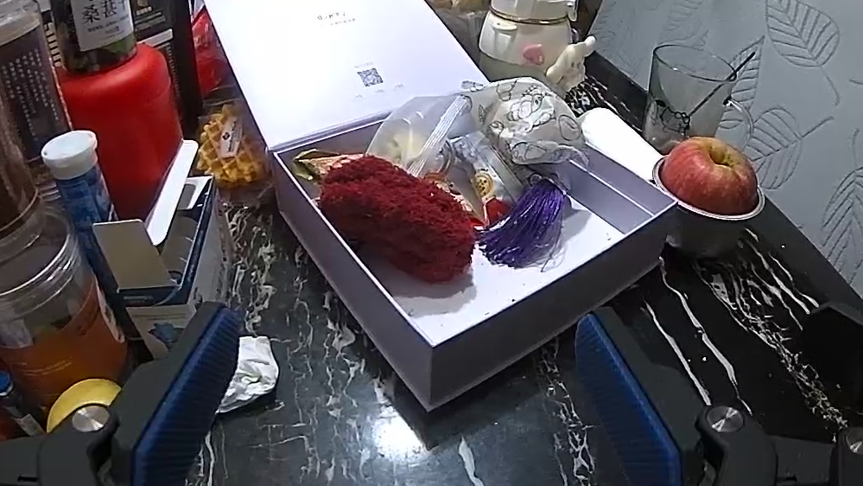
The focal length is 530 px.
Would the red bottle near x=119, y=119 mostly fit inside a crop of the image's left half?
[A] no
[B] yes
B
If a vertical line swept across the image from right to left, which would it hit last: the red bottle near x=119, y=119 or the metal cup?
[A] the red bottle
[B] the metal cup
A
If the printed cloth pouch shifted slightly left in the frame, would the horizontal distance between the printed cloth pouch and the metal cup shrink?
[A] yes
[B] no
B
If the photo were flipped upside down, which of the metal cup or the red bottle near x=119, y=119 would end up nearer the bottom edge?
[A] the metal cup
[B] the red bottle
B
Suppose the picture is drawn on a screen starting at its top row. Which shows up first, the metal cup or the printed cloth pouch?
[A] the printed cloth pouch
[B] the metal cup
A
